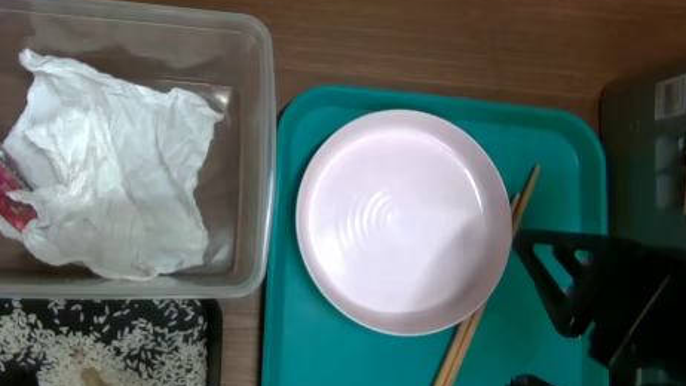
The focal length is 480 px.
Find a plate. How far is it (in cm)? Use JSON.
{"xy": [403, 211], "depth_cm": 41.8}
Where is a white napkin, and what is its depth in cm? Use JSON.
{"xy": [106, 144], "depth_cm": 37.3}
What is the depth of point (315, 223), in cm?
40.3
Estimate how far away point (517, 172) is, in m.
0.44
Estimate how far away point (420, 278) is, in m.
0.41
